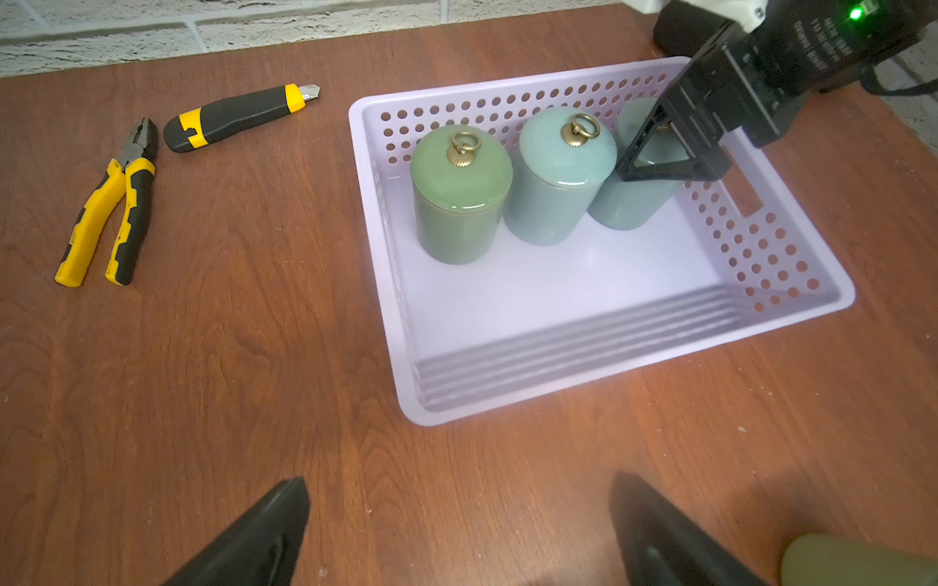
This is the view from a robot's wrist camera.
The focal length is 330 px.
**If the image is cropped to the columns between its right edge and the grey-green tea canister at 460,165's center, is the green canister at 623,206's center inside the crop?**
yes

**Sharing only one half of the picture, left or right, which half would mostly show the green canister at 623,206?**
right

